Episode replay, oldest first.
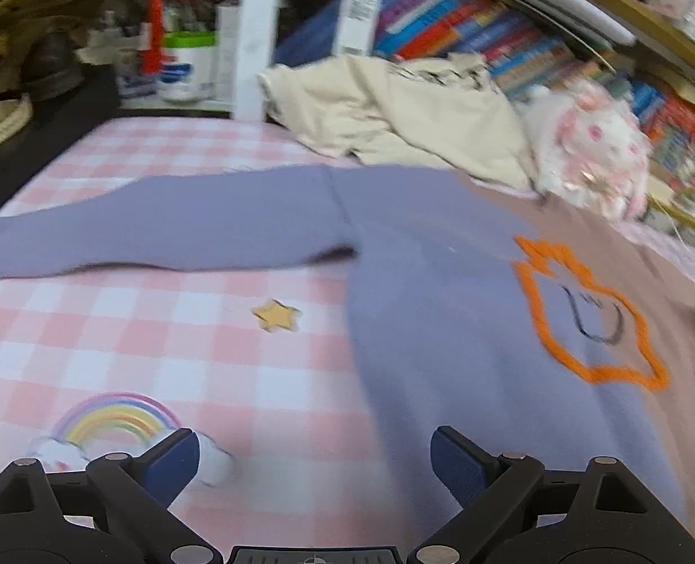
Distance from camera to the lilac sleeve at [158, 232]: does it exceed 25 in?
no
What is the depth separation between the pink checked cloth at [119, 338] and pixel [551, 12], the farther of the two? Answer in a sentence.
The difference in camera distance, pixel [551, 12] minus the pink checked cloth at [119, 338], is 9.0 in.
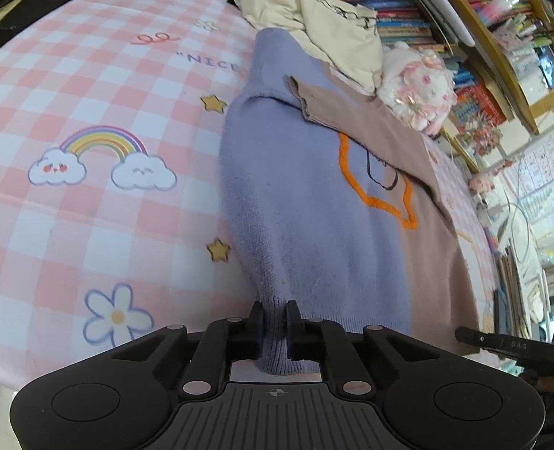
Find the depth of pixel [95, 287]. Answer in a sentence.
The picture puts pixel [95, 287] at a depth of 4.8 in.
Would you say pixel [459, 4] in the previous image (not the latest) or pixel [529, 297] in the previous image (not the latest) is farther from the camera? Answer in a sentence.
Depth comparison of pixel [459, 4] in the previous image (not the latest) and pixel [529, 297] in the previous image (not the latest): the farther is pixel [459, 4] in the previous image (not the latest).
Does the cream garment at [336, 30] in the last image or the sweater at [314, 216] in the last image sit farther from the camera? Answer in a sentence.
Looking at the cream garment at [336, 30] in the last image and the sweater at [314, 216] in the last image, the one further back is the cream garment.
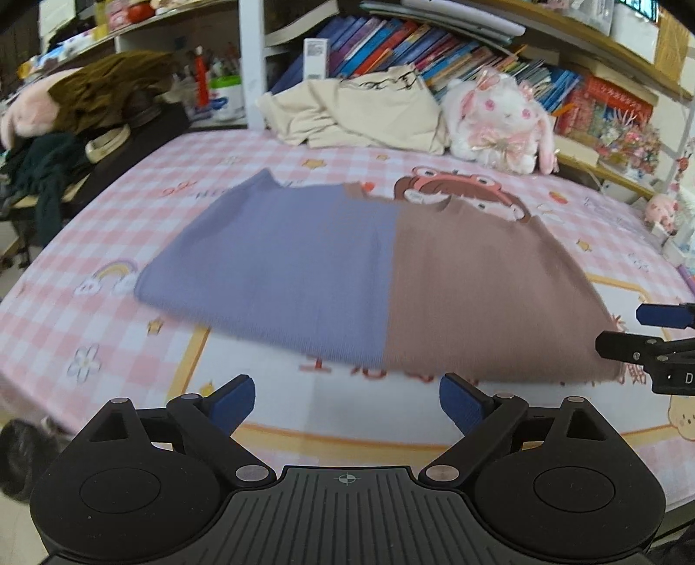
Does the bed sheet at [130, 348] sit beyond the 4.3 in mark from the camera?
yes
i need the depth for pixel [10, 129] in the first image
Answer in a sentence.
From the lens, pixel [10, 129] in the first image is about 12.3 in away.
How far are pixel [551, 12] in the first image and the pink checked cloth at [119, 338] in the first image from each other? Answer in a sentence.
As the crow flies, pixel [551, 12] in the first image to the pink checked cloth at [119, 338] in the first image is 24.1 in.
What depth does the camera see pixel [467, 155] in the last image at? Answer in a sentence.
Relative to the camera, pixel [467, 155] in the last image sits at a depth of 19.1 in.
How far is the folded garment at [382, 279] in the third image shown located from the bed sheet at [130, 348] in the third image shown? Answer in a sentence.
The 3D distance between the folded garment at [382, 279] in the third image shown and the bed sheet at [130, 348] in the third image shown comes to 8.7 in.
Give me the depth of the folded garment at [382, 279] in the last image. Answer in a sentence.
The distance from the camera to the folded garment at [382, 279] in the last image is 10.7 in.
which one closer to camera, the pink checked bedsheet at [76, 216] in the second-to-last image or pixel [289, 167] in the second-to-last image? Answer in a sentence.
Of pixel [289, 167] in the second-to-last image and the pink checked bedsheet at [76, 216] in the second-to-last image, the one nearer the lens is the pink checked bedsheet at [76, 216] in the second-to-last image.
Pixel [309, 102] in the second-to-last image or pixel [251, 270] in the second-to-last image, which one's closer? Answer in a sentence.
Of pixel [251, 270] in the second-to-last image and pixel [309, 102] in the second-to-last image, the shallower in depth is pixel [251, 270] in the second-to-last image.
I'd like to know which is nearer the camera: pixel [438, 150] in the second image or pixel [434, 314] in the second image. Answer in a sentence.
Between pixel [438, 150] in the second image and pixel [434, 314] in the second image, the one that comes first in depth is pixel [434, 314] in the second image.
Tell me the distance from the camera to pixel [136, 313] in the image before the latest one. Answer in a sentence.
Relative to the camera, pixel [136, 313] in the image before the latest one sits at a depth of 5.0 in.
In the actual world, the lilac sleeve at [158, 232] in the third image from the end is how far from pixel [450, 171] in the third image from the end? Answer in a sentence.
As the crow flies, the lilac sleeve at [158, 232] in the third image from the end to pixel [450, 171] in the third image from the end is 12.3 in.
